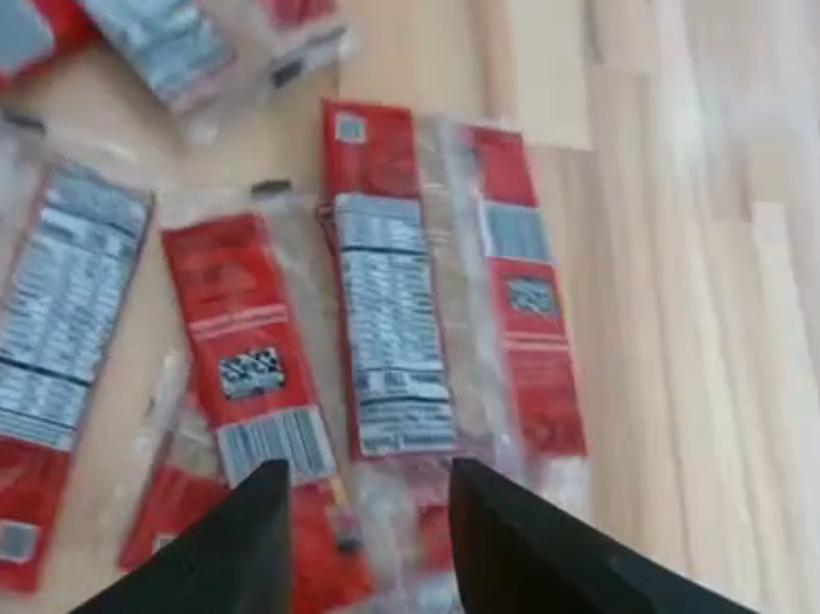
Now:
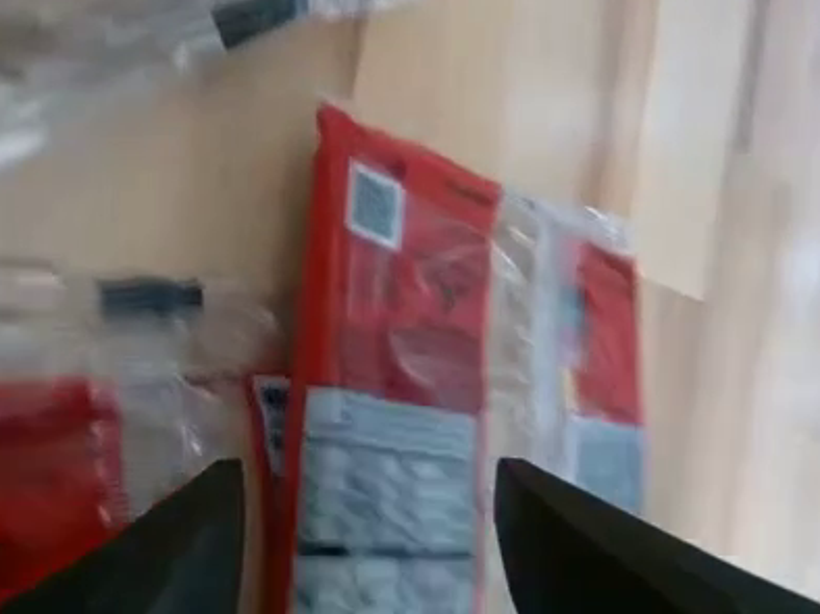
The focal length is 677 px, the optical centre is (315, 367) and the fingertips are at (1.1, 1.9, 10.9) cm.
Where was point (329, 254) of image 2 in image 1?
[332, 150]
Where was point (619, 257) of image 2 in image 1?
[503, 131]
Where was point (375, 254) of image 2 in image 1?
[354, 146]
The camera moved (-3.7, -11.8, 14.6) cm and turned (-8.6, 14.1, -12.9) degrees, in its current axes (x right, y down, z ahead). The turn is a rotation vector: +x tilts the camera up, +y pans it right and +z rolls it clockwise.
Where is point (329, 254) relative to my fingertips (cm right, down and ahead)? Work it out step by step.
Match in image 1: (332, 150)
Lens distortion: small
Corrected for the turn = (332, 150) rotated by (8.6, -14.1, 12.9) degrees = (225, 18)
Parallax in y = 18 - 254 = -236 px
Pixels from centre = 18 - 367 = -349 px
Depth = (focal length * move down - pixels from centre * move ahead) / parallax = (677 * (-11.8) - (-349) * 14.6) / (-236) = (-7988.6 - (-5095.4)) / (-236) = -2893.2 / (-236) = 12.3 cm
Right of the camera = (x - centre x) * depth / focal length = (329 - 315) * 12.3 / 677 = 0.3 cm
Down from the camera = (y - centre y) * depth / focal length = (254 - 367) * 12.3 / 677 = -2.1 cm
Offset = (right, down, depth) - fingertips = (0.3, -2.1, 12.3) - (1.1, 1.9, 10.9) = (-0.8, -4.0, 1.4) cm
Between the fingers? no
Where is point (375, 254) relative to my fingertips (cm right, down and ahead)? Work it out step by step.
Match in image 1: (354, 146)
Lens distortion: small
Corrected for the turn = (354, 146) rotated by (8.6, -14.1, 12.9) degrees = (249, 21)
Parallax in y = 21 - 254 = -233 px
Pixels from centre = 21 - 367 = -346 px
Depth = (focal length * move down - pixels from centre * move ahead) / parallax = (677 * (-11.8) - (-346) * 14.6) / (-233) = (-7988.6 - (-5051.6)) / (-233) = -2937 / (-233) = 12.6 cm
Right of the camera = (x - centre x) * depth / focal length = (375 - 315) * 12.6 / 677 = 1.1 cm
Down from the camera = (y - centre y) * depth / focal length = (254 - 367) * 12.6 / 677 = -2.1 cm
Offset = (right, down, depth) - fingertips = (1.1, -2.1, 12.6) - (1.1, 1.9, 10.9) = (0.0, -4.0, 1.7) cm
Between the fingers? no
